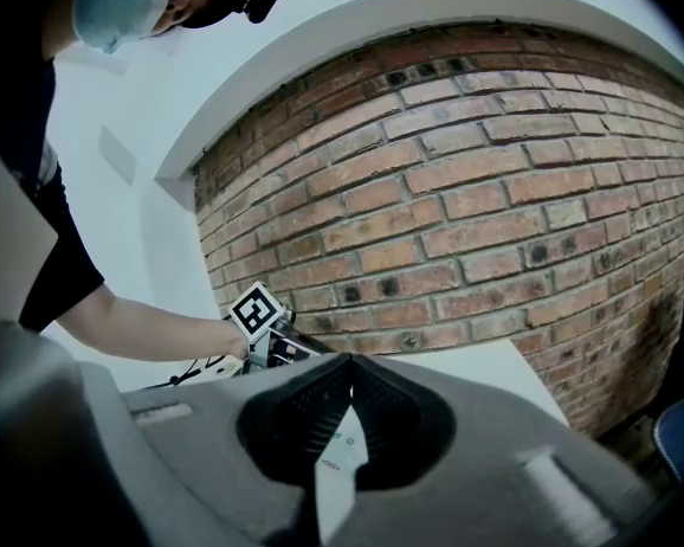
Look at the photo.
The point at x=227, y=362 appears at a camera distance of 503 millimetres.
The picture puts the point at x=502, y=174 at a depth of 223 millimetres.
Looking through the camera, the point at x=347, y=214 is about 342 millimetres away.
Going straight from the point at x=340, y=113 to the point at x=347, y=214 covers 231 millimetres.
The distance between the lens and the point at x=340, y=113 is 304 millimetres.
